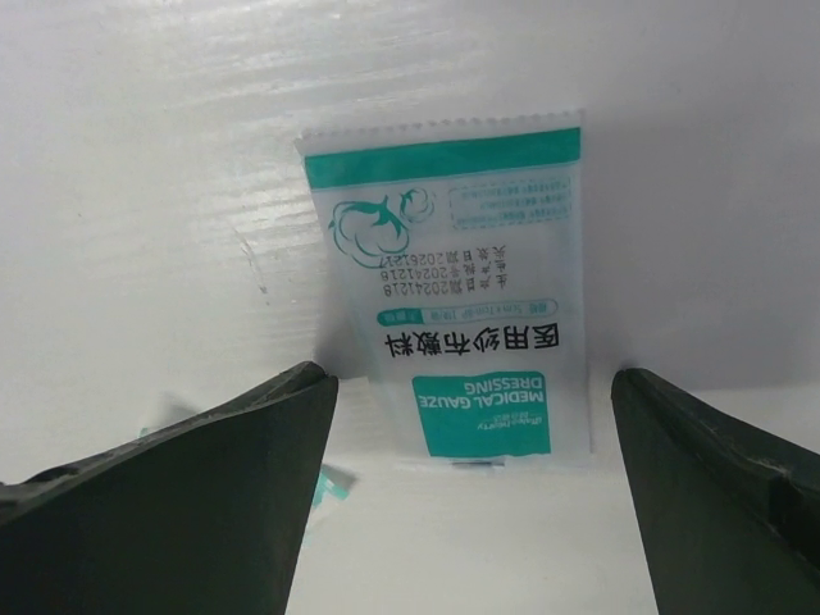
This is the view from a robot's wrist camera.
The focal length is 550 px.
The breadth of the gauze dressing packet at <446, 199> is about 2.3in.
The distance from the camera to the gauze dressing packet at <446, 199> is 4.8in.
